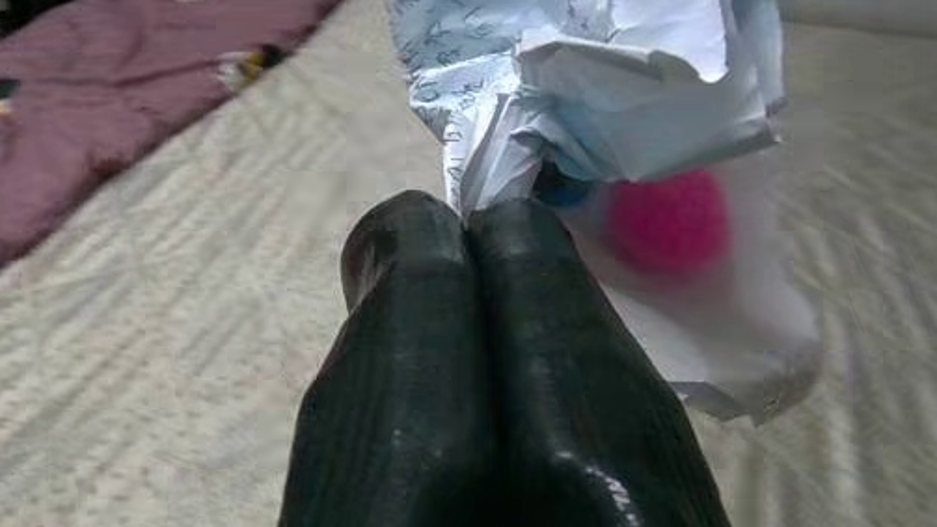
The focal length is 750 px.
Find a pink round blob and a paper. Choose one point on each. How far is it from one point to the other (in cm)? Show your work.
Pink round blob: pixel (669, 224), depth ≈ 11.8 cm
Paper: pixel (585, 15), depth ≈ 12.1 cm
Gap in the image plane ≈ 3.6 cm
Depth gap = 12.1 − 11.8 = 0.3 cm
Straight-line distance = √(gap in the image plane² + depth gap²) = √(3.6² + 0.3²) = 3.6 cm
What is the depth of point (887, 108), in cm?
96.3
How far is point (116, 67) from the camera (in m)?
1.001
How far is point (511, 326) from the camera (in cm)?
7.1
